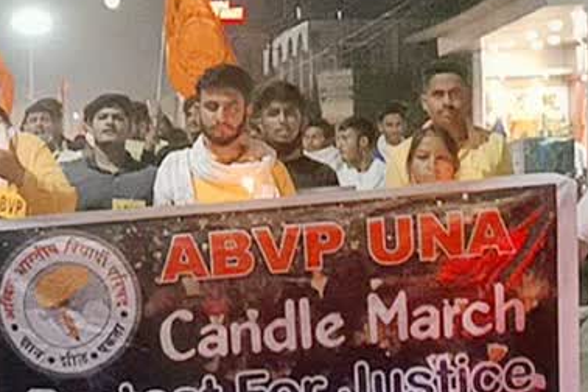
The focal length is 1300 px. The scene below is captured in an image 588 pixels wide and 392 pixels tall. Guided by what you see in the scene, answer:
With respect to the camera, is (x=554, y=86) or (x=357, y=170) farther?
(x=554, y=86)

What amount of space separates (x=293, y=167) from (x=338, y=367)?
158cm

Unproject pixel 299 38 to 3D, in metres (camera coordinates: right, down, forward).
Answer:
(0.19, -6.05, 50.41)

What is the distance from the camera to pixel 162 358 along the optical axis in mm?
4018

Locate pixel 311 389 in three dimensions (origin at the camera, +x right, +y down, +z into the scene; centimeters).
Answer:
(6, 61, 410)

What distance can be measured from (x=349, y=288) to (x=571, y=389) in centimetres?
80

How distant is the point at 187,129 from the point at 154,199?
12.0ft

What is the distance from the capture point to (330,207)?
4.12 m

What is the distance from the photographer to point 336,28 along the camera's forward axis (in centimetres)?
4970

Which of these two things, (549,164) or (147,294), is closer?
(147,294)

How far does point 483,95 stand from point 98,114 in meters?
16.4

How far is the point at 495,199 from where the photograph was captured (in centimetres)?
418

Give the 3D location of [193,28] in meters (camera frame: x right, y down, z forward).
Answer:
(-0.54, -0.90, 7.03)

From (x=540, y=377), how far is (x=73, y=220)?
1.58m

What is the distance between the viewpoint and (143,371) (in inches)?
158

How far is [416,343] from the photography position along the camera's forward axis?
415 cm

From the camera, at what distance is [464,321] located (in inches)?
164

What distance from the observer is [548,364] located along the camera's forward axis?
4.21m

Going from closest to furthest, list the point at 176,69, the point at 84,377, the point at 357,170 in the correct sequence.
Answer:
the point at 84,377 < the point at 176,69 < the point at 357,170

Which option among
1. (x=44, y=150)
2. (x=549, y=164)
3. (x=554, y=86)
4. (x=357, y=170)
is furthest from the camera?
(x=554, y=86)

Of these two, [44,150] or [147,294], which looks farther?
[44,150]

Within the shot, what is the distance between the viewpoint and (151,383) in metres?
4.01

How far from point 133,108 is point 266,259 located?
3.43m
